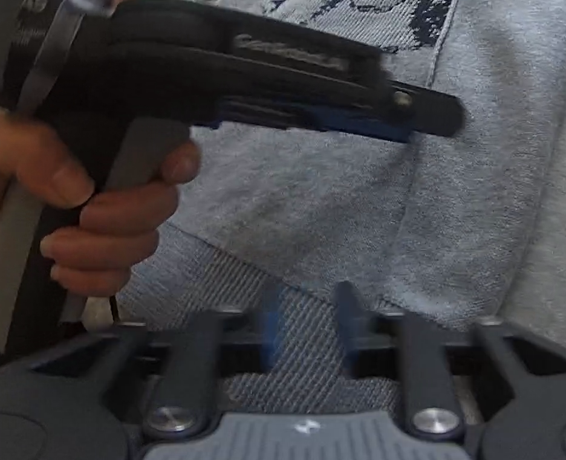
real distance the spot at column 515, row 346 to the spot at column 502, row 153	13.7 cm.
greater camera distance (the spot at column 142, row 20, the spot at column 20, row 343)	The spot at column 20, row 343.
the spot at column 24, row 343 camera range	15.1 cm.
